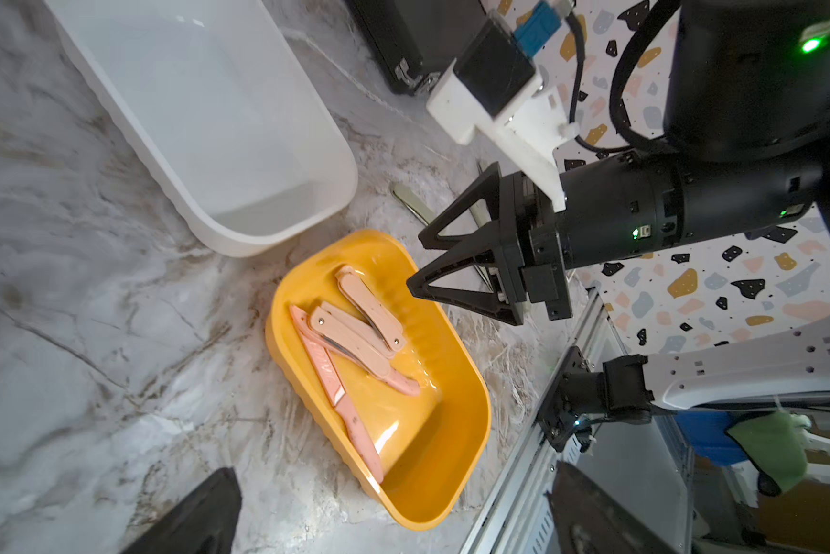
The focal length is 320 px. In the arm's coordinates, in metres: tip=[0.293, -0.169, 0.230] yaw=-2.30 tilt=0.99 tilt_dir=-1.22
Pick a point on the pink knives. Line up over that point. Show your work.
Pink knives: at (353, 327)
Going straight down, the gripper lands at: (240, 448)
Error right in the picture ~ 0.090 m
Error up in the picture ~ 0.106 m
Picture right, in the arm's axes = (cos(yaw), sin(yaw)) = (cos(-2.30), sin(-2.30)) = (-0.666, -0.746)
Picture up, in the arm's axes = (-sin(yaw), cos(yaw)) = (0.746, -0.666)
Move = error right * picture right + error up * picture up = 0.090 * (-0.666, -0.746) + 0.106 * (0.746, -0.666) = (0.019, -0.138) m
New position = tip + move = (0.293, -0.169) + (0.019, -0.138) = (0.312, -0.307) m
Distance to move = sqrt(0.019**2 + (-0.138)**2) = 0.139 m
Lined up already (within 0.02 m)? 0.139 >= 0.02, so no
